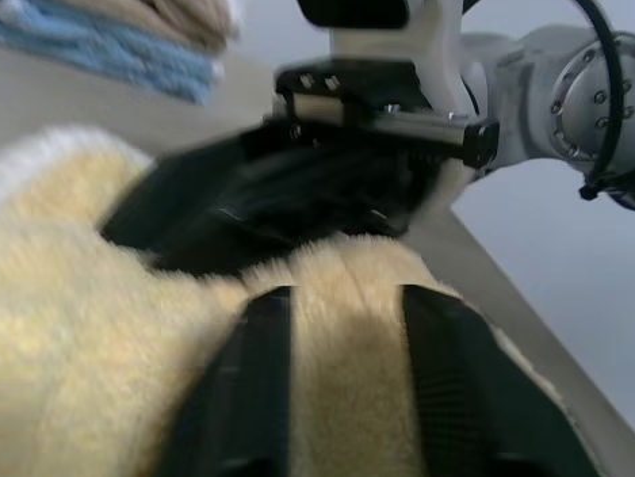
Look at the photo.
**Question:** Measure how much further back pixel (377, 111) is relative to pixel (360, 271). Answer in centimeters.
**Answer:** 3.7

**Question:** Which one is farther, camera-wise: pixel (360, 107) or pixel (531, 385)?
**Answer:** pixel (360, 107)

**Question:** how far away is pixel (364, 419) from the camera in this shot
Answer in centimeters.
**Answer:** 8.5

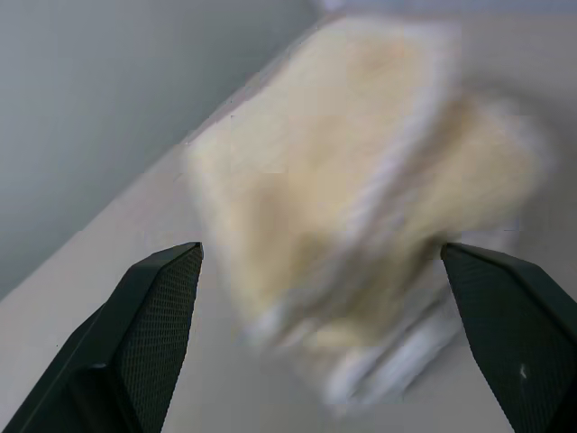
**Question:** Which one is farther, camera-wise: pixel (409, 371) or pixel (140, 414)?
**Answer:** pixel (409, 371)

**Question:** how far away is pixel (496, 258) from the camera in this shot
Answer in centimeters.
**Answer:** 8.2

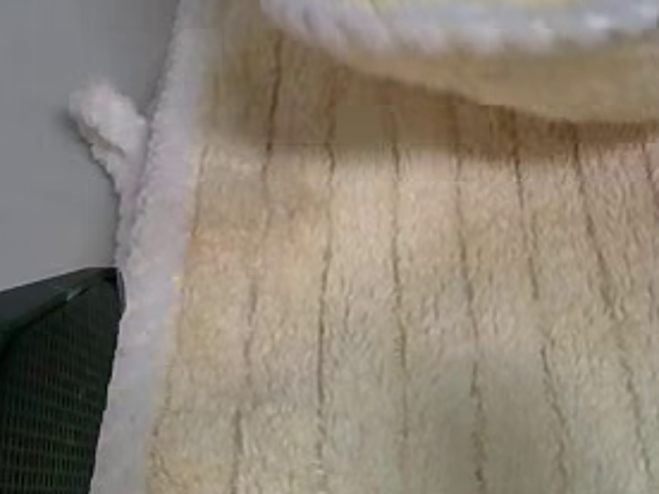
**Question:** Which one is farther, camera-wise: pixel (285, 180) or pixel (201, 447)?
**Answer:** pixel (285, 180)

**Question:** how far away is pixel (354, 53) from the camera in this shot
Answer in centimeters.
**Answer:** 15.2

